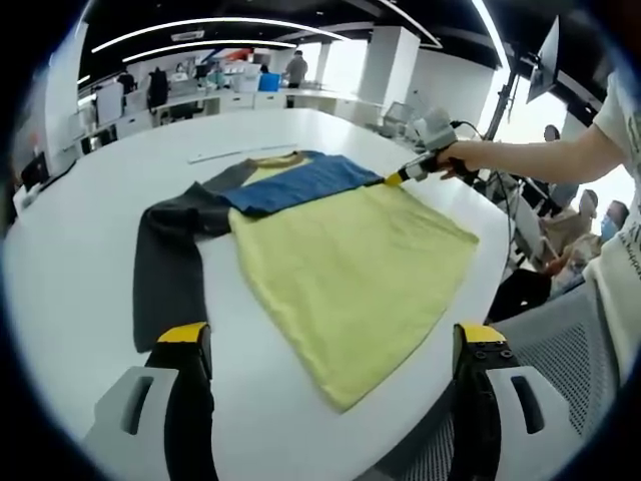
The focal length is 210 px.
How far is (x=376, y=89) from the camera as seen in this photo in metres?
3.558

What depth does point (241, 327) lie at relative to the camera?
16.8 centimetres

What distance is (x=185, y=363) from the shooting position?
0.062m

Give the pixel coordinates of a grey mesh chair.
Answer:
(561, 320)

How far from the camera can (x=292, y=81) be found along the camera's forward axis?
145.01 inches

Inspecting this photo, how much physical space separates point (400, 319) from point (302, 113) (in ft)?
3.442

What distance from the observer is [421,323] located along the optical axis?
7.91 inches

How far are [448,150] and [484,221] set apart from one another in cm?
22.6

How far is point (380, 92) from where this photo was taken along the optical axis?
3530mm

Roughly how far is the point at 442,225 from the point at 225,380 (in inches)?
15.58

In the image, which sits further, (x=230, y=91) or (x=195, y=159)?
(x=230, y=91)

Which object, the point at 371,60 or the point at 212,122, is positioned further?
the point at 371,60

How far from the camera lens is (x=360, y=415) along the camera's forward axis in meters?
0.125

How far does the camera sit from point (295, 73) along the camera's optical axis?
3622 mm

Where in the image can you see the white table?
(80, 251)

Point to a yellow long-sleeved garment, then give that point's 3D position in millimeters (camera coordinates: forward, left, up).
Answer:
(351, 260), at (254, -26, -28)

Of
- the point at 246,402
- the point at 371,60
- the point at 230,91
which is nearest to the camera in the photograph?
the point at 246,402

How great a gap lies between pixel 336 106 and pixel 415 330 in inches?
123.74

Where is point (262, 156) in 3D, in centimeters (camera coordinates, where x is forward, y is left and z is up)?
(45.0, 15.4, 18.4)

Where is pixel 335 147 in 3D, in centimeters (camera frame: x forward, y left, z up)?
(57.7, -1.5, 25.6)
